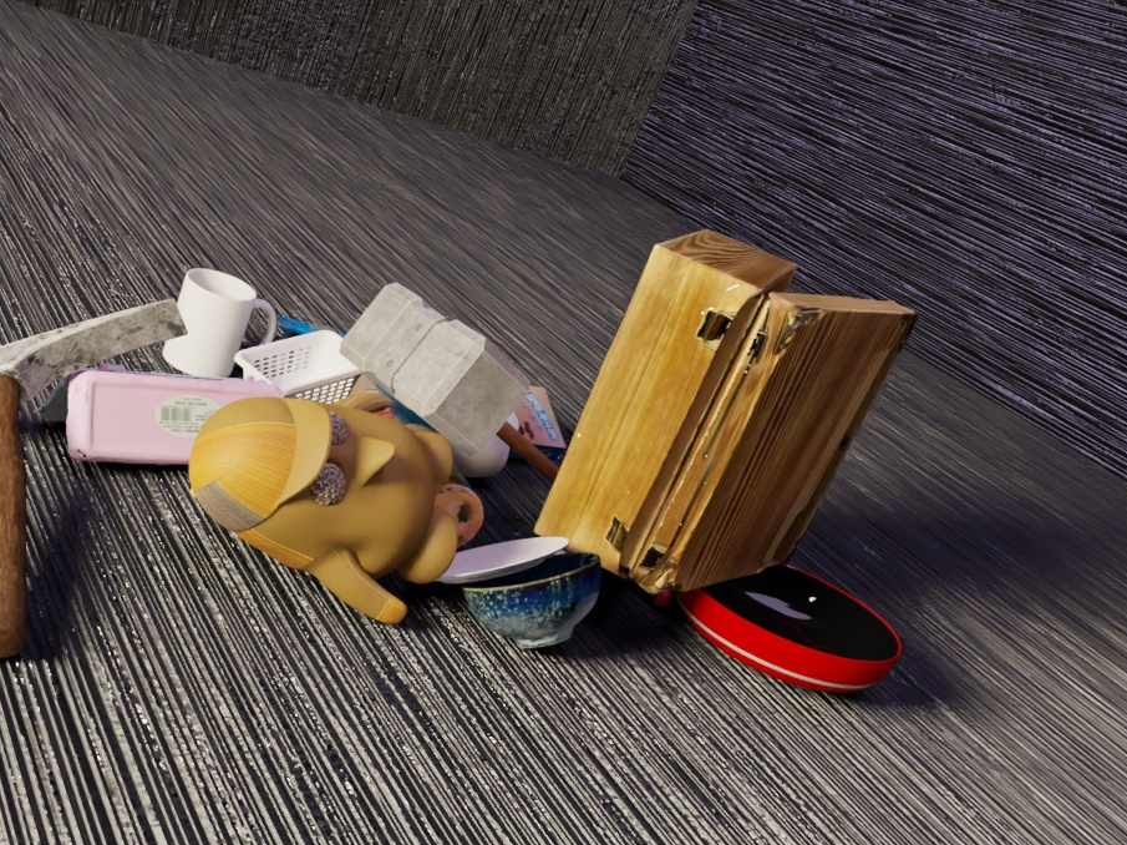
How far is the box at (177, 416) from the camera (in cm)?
99.9
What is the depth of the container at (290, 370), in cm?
116.8
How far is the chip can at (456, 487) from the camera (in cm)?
108.8
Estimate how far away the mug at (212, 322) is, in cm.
118.7
